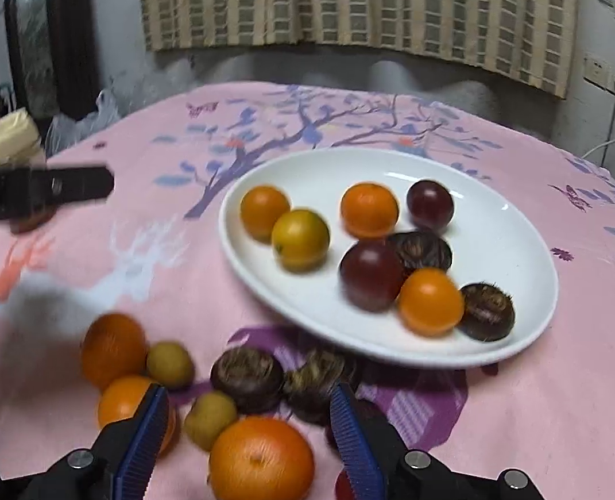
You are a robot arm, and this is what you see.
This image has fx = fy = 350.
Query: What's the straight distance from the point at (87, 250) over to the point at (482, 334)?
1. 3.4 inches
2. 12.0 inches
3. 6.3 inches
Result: 2
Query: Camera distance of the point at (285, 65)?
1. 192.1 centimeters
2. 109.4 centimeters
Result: 2
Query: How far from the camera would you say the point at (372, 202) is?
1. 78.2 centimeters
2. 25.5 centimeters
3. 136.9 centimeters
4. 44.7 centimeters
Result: 2
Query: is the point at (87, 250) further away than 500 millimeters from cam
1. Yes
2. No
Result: 2
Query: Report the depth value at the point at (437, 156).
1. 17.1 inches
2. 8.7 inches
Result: 1
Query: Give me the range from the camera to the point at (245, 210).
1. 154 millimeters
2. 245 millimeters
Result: 2
